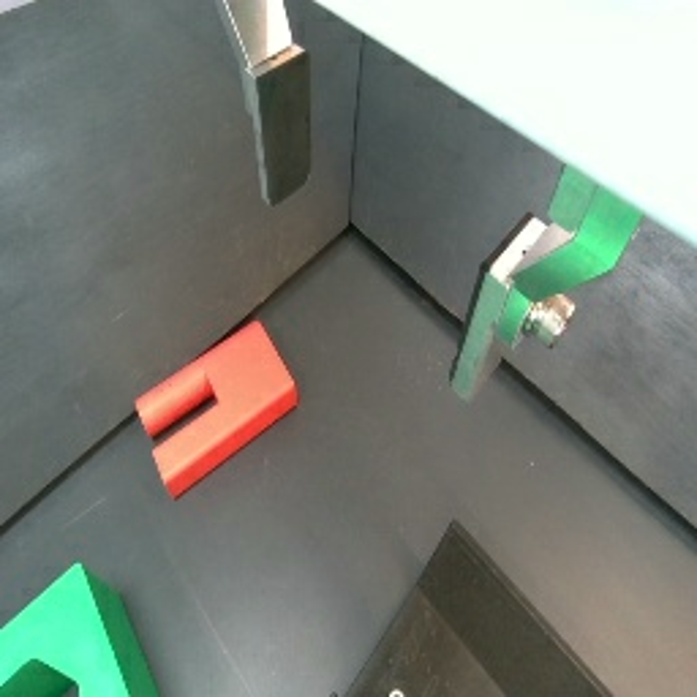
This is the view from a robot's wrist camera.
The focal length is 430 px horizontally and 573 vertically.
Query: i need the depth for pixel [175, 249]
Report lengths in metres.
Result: 0.325 m
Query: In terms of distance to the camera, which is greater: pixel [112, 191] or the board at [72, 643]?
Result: pixel [112, 191]
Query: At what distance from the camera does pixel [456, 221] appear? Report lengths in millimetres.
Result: 356 mm
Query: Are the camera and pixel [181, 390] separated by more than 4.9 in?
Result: yes
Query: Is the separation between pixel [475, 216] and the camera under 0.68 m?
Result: yes
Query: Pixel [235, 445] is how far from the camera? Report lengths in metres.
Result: 0.300 m
